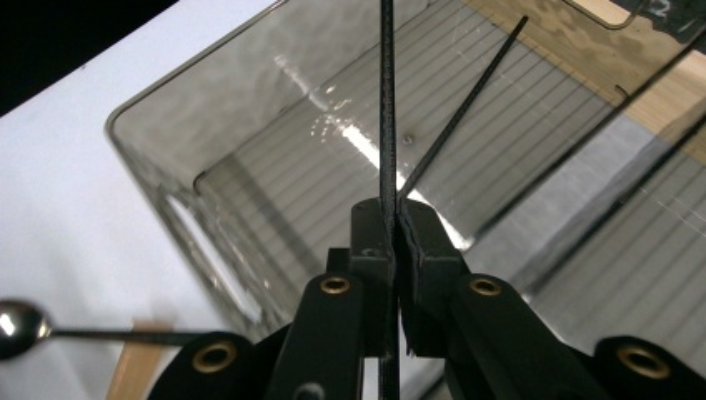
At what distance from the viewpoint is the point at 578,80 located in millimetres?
238

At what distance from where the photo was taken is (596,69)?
0.768ft

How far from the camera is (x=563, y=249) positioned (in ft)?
0.661

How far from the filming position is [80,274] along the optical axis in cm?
23.0

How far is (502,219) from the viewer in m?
0.212

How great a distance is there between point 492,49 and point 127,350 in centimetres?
29.4

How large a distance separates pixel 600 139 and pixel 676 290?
93 mm

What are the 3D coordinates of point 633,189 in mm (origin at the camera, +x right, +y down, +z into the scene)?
(164, -6, 209)

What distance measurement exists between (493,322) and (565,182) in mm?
188

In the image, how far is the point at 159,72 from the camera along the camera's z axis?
28.2 cm

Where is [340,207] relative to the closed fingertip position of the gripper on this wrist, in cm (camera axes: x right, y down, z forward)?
(-1.6, -0.2, 11.2)

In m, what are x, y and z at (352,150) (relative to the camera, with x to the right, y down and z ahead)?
(0.000, -0.032, 0.237)

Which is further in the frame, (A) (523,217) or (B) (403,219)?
(A) (523,217)

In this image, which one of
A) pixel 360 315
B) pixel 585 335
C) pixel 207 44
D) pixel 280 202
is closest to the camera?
pixel 360 315

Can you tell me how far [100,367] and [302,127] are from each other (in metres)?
0.189

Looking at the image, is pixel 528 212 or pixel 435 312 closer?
pixel 435 312

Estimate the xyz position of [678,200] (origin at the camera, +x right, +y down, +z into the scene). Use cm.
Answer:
(18.5, 0.0, 20.4)

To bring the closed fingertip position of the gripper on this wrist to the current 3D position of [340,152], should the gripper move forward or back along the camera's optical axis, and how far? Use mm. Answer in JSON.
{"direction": "forward", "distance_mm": 125}

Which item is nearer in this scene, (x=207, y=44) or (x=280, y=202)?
(x=280, y=202)

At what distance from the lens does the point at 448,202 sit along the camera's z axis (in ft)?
0.717

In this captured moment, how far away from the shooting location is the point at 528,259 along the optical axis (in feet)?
0.662

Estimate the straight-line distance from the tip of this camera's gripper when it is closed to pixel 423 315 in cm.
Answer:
4.1

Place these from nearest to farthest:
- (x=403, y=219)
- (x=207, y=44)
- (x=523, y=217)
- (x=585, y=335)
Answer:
1. (x=403, y=219)
2. (x=585, y=335)
3. (x=523, y=217)
4. (x=207, y=44)

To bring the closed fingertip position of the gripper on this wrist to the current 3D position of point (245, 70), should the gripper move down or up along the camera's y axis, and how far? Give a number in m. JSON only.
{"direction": "up", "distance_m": 0.081}

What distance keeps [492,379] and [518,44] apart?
25.9cm

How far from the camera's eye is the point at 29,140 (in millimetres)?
272

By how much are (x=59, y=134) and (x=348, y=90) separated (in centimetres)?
22.2
